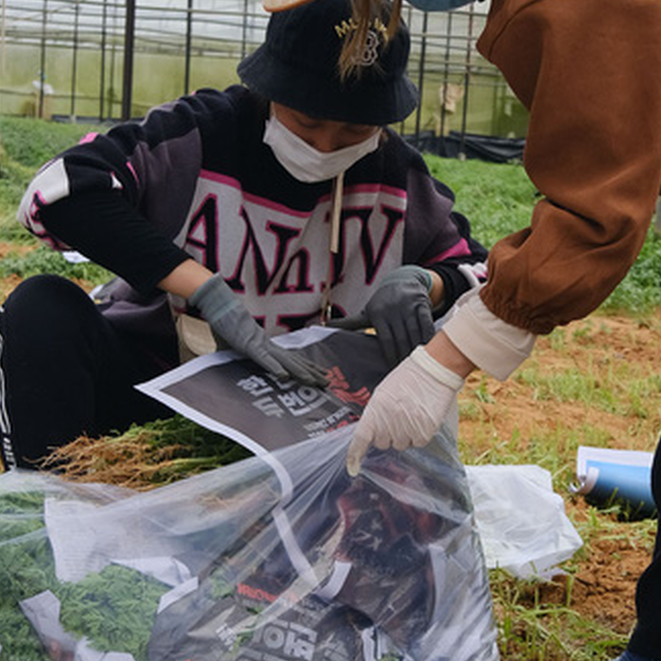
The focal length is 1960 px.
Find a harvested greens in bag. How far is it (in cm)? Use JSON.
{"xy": [228, 636], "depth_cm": 240.1}
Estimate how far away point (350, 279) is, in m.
3.142
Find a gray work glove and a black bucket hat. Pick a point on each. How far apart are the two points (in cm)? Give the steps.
Gray work glove: at (249, 334), depth ≈ 280.5 cm
Black bucket hat: at (317, 64), depth ≈ 287.4 cm
Gap across the image ≈ 40.5 cm
Depth gap = 287.4 - 280.5 = 6.9 cm
Distance = √(gap across the image² + depth gap²) = √(40.5² + 6.9²) = 41.1 cm
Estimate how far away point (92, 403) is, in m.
2.963
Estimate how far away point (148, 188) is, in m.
2.969
